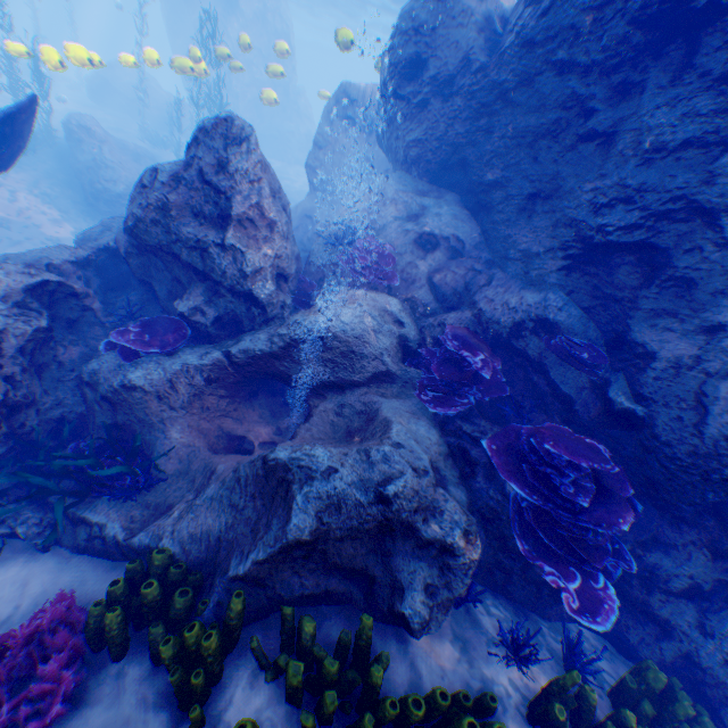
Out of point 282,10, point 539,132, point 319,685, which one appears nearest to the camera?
point 319,685

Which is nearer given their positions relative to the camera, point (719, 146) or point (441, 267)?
point (719, 146)

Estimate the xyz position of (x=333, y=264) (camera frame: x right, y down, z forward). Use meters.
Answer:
(-0.63, -2.07, 7.58)

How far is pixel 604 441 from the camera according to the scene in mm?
5301

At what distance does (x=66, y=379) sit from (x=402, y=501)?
18.6 ft

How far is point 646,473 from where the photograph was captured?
15.5ft

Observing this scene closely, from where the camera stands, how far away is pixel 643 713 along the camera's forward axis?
390 centimetres

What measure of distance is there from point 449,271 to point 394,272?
1167 mm

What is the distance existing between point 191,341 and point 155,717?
5.43 meters

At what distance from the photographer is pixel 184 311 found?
614 centimetres

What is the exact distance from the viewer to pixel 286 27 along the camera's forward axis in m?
30.1

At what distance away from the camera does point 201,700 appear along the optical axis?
3.05 m

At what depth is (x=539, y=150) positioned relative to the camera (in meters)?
6.21

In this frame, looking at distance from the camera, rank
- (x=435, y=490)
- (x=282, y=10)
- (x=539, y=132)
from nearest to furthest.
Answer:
(x=435, y=490) < (x=539, y=132) < (x=282, y=10)

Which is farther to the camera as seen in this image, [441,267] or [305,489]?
[441,267]

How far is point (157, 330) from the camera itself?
592 centimetres

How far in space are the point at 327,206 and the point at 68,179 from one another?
43.8ft

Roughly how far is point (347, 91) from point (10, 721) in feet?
49.9

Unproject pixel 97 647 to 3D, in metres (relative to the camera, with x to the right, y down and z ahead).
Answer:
(-2.49, 2.65, 3.40)

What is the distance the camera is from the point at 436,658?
3822mm

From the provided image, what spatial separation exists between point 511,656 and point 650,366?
4026 millimetres

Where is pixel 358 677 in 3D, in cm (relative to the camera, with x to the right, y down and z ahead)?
(-5, 277, 321)

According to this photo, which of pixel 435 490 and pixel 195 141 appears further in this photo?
pixel 195 141
